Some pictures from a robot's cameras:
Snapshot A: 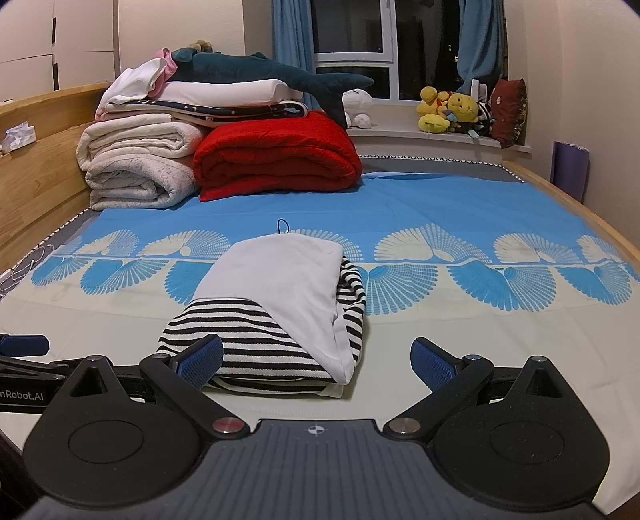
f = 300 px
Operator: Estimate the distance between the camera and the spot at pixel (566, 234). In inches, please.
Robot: 26.5
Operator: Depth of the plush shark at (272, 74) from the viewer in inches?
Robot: 37.3
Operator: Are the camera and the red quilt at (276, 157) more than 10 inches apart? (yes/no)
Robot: Yes
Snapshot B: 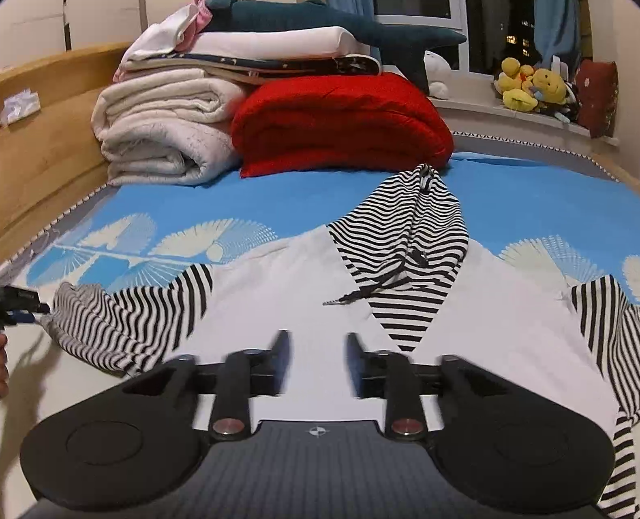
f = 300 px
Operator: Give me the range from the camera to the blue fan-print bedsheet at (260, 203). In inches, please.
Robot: 25.8
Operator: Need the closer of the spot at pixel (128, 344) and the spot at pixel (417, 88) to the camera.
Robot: spot at pixel (128, 344)
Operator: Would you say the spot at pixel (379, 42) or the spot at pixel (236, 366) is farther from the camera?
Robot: spot at pixel (379, 42)
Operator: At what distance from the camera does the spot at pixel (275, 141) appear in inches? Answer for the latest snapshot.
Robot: 29.3
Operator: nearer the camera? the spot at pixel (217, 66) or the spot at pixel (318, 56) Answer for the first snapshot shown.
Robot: spot at pixel (217, 66)
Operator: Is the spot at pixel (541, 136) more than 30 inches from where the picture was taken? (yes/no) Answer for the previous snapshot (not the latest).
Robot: Yes
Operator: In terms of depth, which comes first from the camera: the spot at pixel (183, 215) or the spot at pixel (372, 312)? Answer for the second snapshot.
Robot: spot at pixel (372, 312)
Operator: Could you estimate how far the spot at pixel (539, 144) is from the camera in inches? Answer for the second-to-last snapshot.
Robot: 45.2
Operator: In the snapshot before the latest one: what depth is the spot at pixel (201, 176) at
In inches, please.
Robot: 38.0
